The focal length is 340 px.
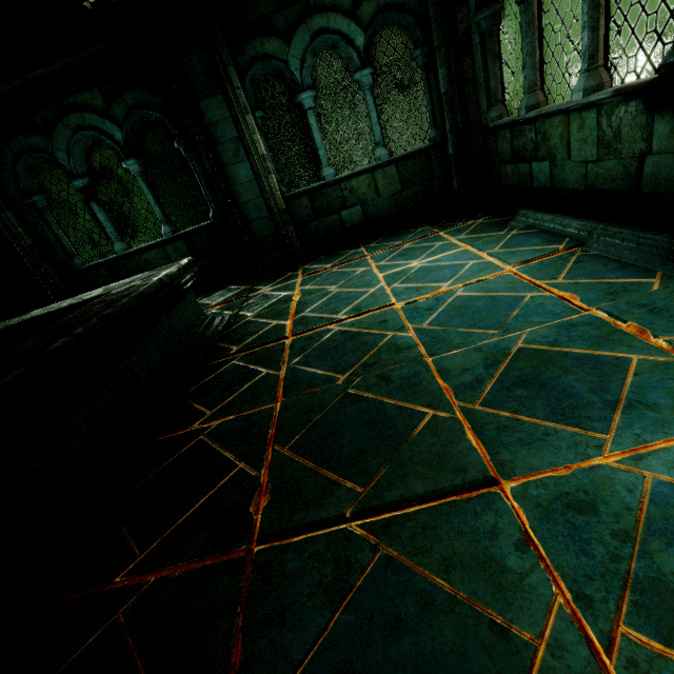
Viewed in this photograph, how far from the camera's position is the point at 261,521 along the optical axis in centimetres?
162

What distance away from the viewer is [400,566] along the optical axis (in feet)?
4.24

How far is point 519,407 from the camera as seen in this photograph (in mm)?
1778

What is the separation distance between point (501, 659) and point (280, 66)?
6550 mm

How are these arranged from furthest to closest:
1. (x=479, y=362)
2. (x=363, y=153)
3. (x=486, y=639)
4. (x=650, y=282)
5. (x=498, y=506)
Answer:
1. (x=363, y=153)
2. (x=650, y=282)
3. (x=479, y=362)
4. (x=498, y=506)
5. (x=486, y=639)

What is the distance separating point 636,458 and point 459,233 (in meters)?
4.05

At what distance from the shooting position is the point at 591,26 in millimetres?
2918

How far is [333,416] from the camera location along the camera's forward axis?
213cm

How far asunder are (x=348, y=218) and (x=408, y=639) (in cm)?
582

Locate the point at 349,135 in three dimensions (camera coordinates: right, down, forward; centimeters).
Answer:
(52, -872, 1458)

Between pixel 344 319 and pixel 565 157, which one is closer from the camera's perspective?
pixel 344 319

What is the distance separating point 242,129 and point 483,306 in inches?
176

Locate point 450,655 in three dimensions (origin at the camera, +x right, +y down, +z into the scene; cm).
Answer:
(35, 97, 103)

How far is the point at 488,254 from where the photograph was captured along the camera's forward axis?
375 cm

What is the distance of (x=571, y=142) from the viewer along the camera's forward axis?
3.53 metres

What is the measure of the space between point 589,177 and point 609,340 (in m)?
2.38

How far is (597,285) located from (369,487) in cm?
233

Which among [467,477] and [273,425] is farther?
[273,425]

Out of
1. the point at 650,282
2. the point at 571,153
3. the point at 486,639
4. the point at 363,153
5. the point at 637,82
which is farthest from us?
the point at 363,153

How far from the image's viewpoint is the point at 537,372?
196 cm

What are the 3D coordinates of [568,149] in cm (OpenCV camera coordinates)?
(247, -201, 360)

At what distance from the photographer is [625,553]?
1113 millimetres

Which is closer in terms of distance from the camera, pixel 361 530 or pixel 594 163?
pixel 361 530
